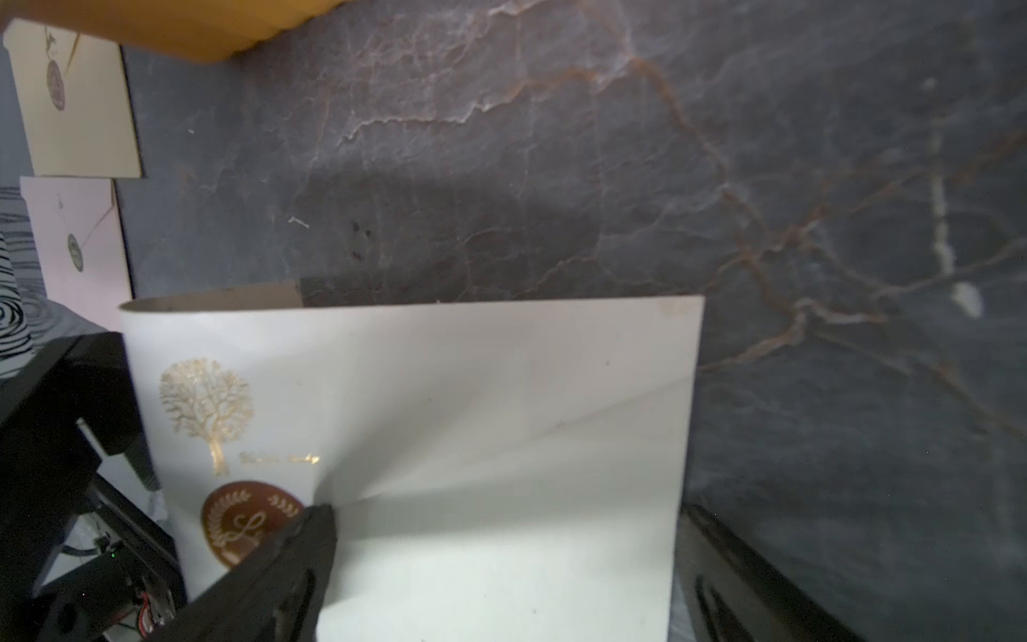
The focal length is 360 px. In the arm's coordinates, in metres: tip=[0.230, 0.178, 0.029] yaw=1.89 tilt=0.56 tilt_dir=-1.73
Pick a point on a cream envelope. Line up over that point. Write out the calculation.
Cream envelope: pixel (483, 429)
Where the gripper would land: (510, 519)
Error right in the picture ≈ -0.008 m
Error up in the picture ≈ 0.024 m
Picture right, in the arm's axes = (cos(yaw), sin(yaw)) = (cos(1.89), sin(1.89)) = (-0.314, 0.949)
Picture up, in the arm's axes = (-sin(yaw), cos(yaw)) = (-0.949, -0.314)
Move = error right * picture right + error up * picture up = -0.008 * (-0.314, 0.949) + 0.024 * (-0.949, -0.314) = (-0.020, -0.015) m
New position = tip + move = (0.230, 0.178) + (-0.020, -0.015) = (0.210, 0.163) m
Length of the move = sqrt((-0.020)^2 + (-0.015)^2) = 0.025 m
Already lined up (within 0.02 m)? 0.025 >= 0.02, so no
